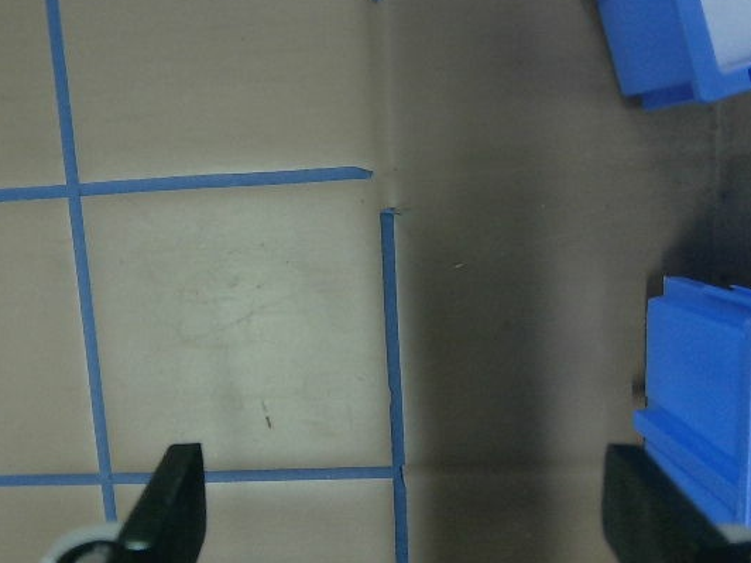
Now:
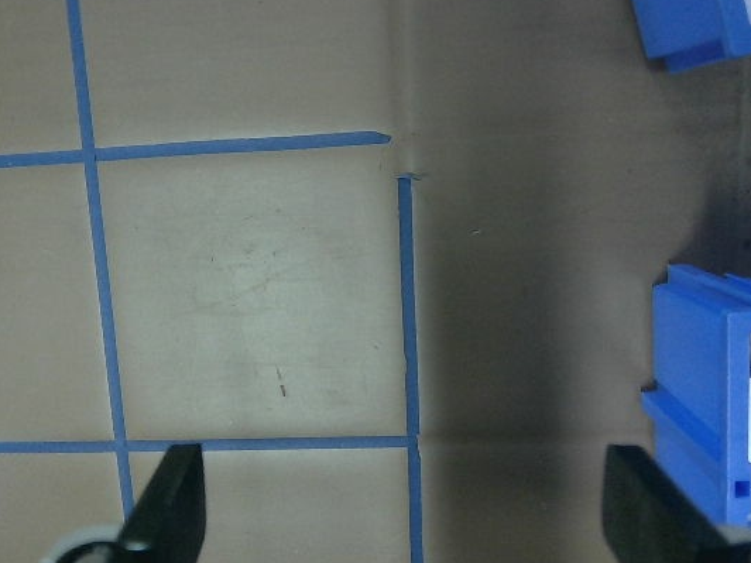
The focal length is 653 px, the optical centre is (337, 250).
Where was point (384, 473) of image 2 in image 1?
[369, 504]
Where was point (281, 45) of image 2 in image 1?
[264, 82]
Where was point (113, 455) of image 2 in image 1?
[98, 487]
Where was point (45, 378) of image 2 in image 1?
[30, 412]
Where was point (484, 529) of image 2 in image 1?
[470, 559]
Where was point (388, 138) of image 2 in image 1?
[370, 174]
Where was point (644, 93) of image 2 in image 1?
[621, 129]
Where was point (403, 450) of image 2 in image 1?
[388, 481]
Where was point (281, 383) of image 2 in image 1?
[266, 415]
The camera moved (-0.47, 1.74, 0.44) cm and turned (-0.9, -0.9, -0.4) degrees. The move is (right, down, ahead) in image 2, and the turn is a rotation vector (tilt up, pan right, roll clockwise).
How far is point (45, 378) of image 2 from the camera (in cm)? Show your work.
Same point in image 1: (30, 412)
Lens distortion: small
Corrected for the turn = (30, 412) rotated by (0.9, 0.9, 0.4) degrees = (42, 398)
Parallax in y = 398 - 378 = 20 px
Pixels from centre = 398 - 250 = 148 px
Depth = (focal length * move down - pixels from centre * move ahead) / parallax = (653 * 1.74 - 148 * 0.44) / 20 = (1136.22 - 65.12) / 20 = 1071.1 / 20 = 53.6 cm
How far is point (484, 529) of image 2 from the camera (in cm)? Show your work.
Same point in image 1: (470, 559)
Lens distortion: small
Corrected for the turn = (470, 559) rotated by (0.9, 0.9, 0.4) degrees = (478, 548)
Parallax in y = 548 - 529 = 19 px
Pixels from centre = 548 - 250 = 298 px
Depth = (focal length * move down - pixels from centre * move ahead) / parallax = (653 * 1.74 - 298 * 0.44) / 19 = (1136.22 - 131.12) / 19 = 1005.1 / 19 = 52.9 cm
